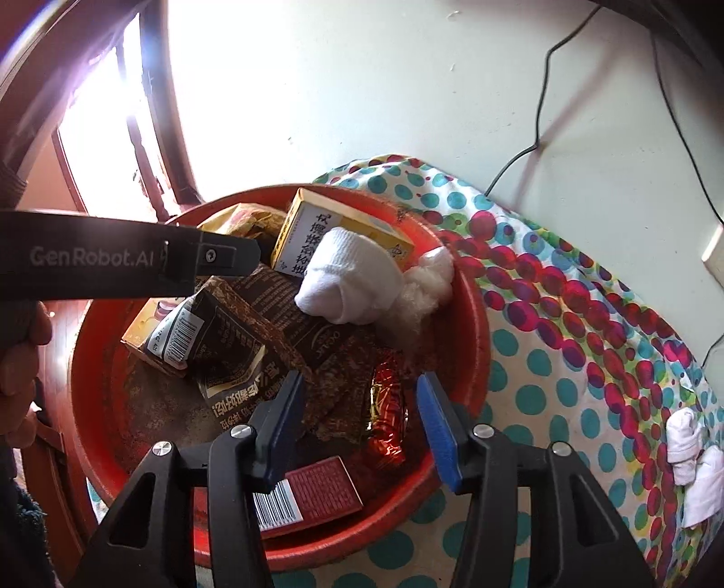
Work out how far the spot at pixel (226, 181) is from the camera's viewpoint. approx. 96.5 centimeters
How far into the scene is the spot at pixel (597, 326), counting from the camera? approx. 20.2 centimeters
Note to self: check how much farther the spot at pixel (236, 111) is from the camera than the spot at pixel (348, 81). approx. 27.7 centimeters
